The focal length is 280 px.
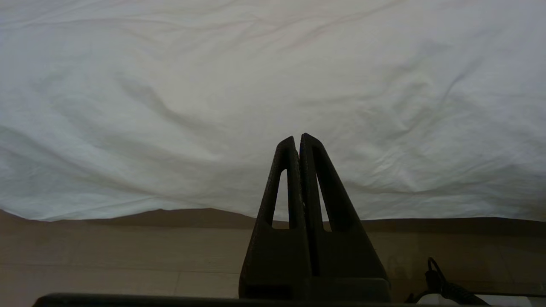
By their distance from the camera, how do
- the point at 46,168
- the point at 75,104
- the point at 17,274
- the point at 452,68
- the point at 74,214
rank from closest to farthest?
the point at 452,68 < the point at 75,104 < the point at 46,168 < the point at 74,214 < the point at 17,274

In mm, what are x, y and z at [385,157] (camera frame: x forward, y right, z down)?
(345, 138, 0)

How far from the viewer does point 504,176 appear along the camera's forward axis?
33.8cm

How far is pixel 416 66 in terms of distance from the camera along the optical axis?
0.32 meters

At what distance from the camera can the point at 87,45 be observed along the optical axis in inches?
14.19

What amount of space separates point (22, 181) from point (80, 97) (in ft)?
0.56

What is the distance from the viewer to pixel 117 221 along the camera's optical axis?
2.792 ft

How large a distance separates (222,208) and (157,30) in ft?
0.87

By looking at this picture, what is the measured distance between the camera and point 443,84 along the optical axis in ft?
1.04

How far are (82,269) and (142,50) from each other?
2.312ft

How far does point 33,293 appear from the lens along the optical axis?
73.8cm

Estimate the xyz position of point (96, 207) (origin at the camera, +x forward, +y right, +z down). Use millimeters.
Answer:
(436, -280, 77)

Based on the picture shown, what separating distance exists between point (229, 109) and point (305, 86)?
0.09 m

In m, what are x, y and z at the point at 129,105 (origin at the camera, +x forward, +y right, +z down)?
(0.346, -0.180, -0.066)

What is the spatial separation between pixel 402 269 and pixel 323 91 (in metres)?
0.63

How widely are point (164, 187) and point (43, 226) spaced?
77.9 centimetres

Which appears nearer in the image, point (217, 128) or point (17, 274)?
point (217, 128)

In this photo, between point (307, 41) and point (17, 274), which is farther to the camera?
point (17, 274)

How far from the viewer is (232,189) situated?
0.37 meters

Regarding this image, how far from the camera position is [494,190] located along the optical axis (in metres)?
0.36

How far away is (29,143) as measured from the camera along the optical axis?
1.166ft

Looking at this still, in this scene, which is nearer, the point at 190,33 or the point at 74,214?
the point at 190,33

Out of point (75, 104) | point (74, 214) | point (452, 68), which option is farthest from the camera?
point (74, 214)
